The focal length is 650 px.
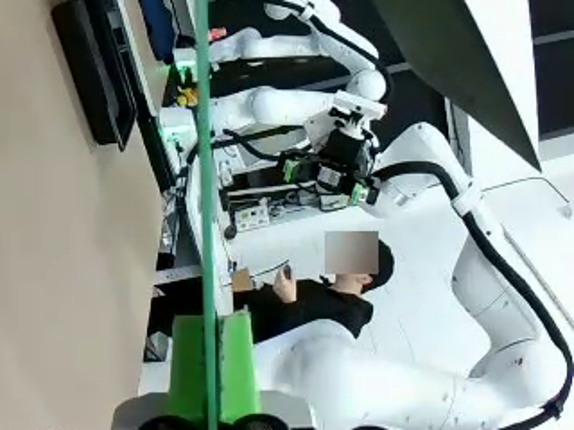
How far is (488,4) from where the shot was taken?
449.8 centimetres

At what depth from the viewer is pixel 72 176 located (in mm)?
595

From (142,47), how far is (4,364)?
1537mm

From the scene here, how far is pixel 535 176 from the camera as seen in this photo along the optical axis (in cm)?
500.6

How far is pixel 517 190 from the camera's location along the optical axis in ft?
16.11

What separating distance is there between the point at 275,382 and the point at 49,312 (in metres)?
0.52

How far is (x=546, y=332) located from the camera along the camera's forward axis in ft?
3.21

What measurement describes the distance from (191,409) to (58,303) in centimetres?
41.0

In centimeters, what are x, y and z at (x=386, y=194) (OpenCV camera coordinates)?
(15.6, -3.1, 100.6)

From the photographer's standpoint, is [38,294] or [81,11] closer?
[38,294]

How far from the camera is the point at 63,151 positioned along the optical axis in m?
0.59

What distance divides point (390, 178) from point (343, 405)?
1.161ft

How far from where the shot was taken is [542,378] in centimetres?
93.3

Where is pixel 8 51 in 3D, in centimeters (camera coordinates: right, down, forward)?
(-22.8, -13.5, 48.9)

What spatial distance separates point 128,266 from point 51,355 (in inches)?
11.15

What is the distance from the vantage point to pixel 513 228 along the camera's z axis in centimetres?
449.5

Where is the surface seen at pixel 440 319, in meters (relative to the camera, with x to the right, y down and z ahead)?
(0.955, 0.651, 3.932)

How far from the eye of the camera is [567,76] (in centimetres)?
498.4

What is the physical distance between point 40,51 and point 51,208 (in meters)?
0.16
